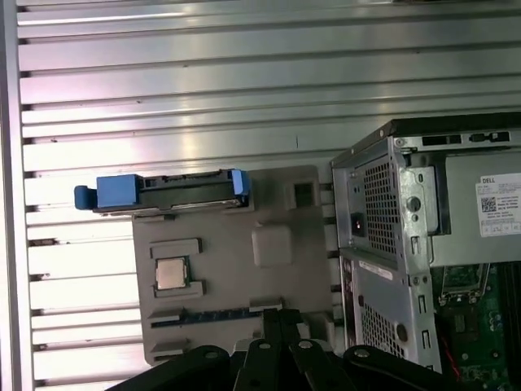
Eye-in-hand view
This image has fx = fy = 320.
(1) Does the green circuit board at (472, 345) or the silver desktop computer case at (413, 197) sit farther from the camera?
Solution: the green circuit board
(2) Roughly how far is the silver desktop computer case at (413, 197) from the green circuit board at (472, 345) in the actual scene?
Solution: 10.4 in
